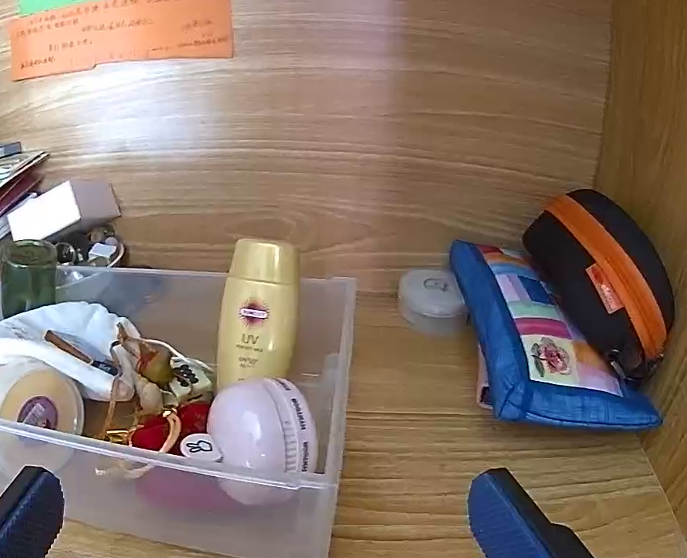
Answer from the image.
> Is it more than 400 millimetres from the camera to the yellow sunscreen bottle near <257, 315>? (Y/N)
N
> Straight-line distance, the surface at <146, 417> to the small white jar near <433, 296>, in millimeters? No need to be exact.
About 246 millimetres
> Depth of the blue pouch near <539, 343> from the viewer, in millimeters? No need to be exact.
About 286 millimetres
> Distance between the yellow sunscreen bottle near <257, 315> and the tape roll near <24, 402> please
Give it in millimeters. No need to be exact.
About 142 millimetres
> What distance is the small white jar near <433, 296> from the camera at, in millimeters? No need to be exact.
About 402 millimetres
> How far is the black-orange case near <610, 280> to the pink round case near <267, 430>, in millimeters? No need to be exact.
About 225 millimetres
> Compare the tape roll near <24, 402> with the black-orange case near <610, 280>: which one is closer to the camera?
The tape roll
> Could you estimate how far the surface at <146, 417> is from the camera, in millimeters? No need to be exact.
About 258 millimetres
